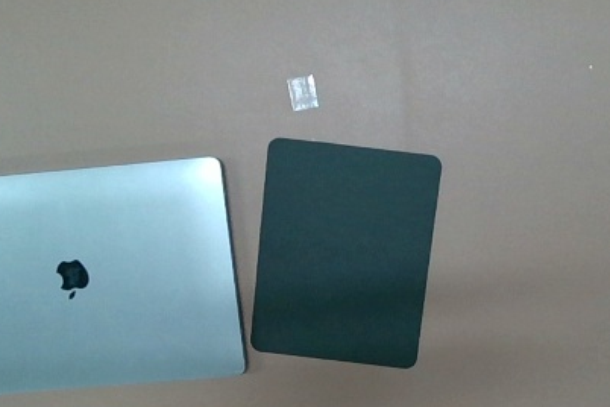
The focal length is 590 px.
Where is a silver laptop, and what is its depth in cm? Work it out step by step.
Position in the image: (67, 277)
Edge pixels: (65, 170), (85, 385)
Apparent span = √((85 − 65)² + (385 − 170)²) = 216 px
Real span ≈ 21.0 cm
Distance = focal length × real span / apparent span = 590 × 21.0 / 216 = 57.4 cm
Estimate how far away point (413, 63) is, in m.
0.534
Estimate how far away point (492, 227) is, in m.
0.555
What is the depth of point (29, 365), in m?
0.574
